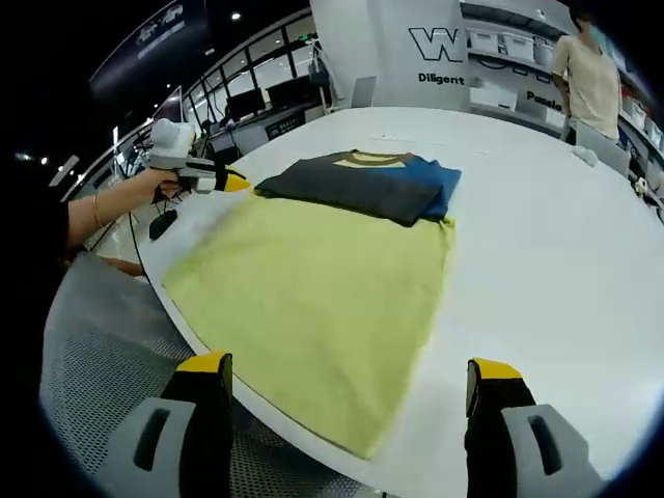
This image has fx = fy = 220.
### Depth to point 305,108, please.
Around 207.1 centimeters.

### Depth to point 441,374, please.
Around 13.0 centimeters.

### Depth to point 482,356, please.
Around 12.9 centimeters.

